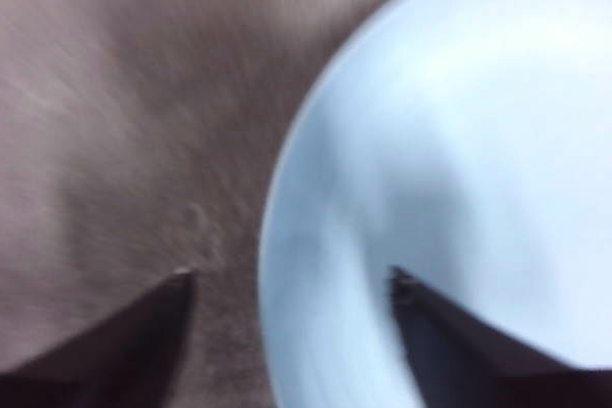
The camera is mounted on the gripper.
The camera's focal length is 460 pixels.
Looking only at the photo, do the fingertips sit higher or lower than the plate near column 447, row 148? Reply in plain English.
In the photo, the fingertips appear lower than the plate near column 447, row 148.
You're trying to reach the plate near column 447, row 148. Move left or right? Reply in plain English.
To line up with the plate near column 447, row 148, the gripper must shift right.
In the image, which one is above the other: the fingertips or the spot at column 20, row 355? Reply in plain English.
The fingertips appear above the spot at column 20, row 355 in the image.
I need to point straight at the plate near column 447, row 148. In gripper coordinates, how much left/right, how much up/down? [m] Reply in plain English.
To center the plate near column 447, row 148 on the tool axis, the gripper moves 0.052m right and 0.028m up.
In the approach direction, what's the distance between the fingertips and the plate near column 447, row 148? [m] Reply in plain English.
In the pointing direction, the distance still to close between the jaws and the plate near column 447, row 148 is 0.050m.
